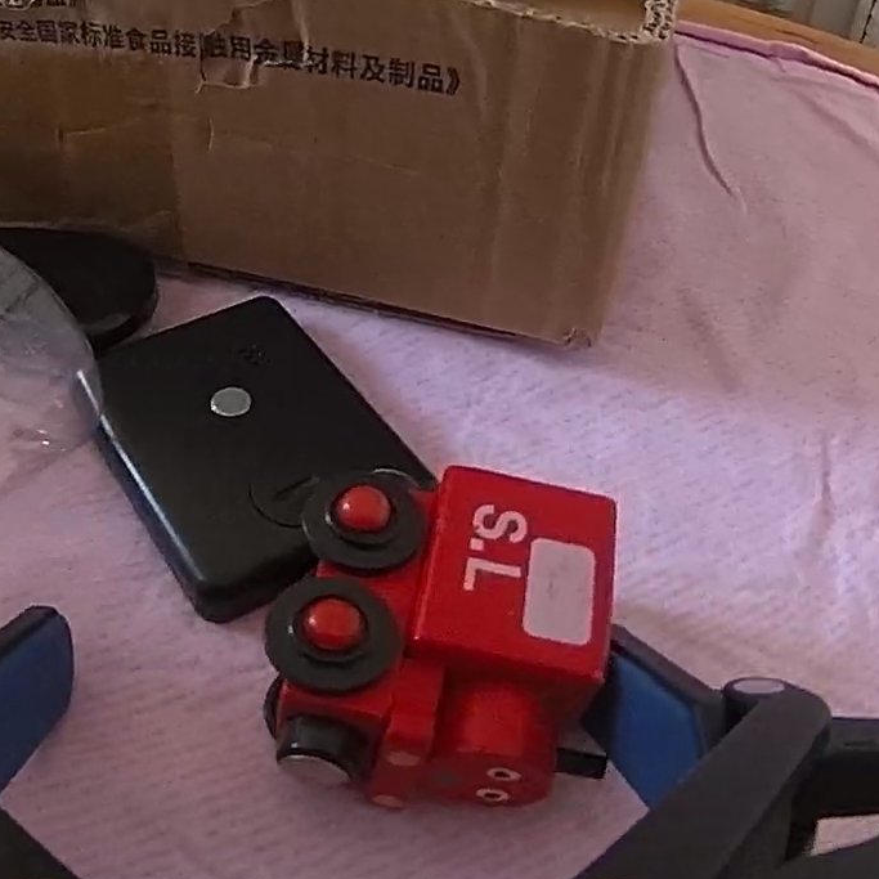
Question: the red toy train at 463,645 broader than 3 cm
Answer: Yes

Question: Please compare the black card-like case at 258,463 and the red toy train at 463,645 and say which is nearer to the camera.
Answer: The red toy train

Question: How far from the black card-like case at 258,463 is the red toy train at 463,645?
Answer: 6.4 cm

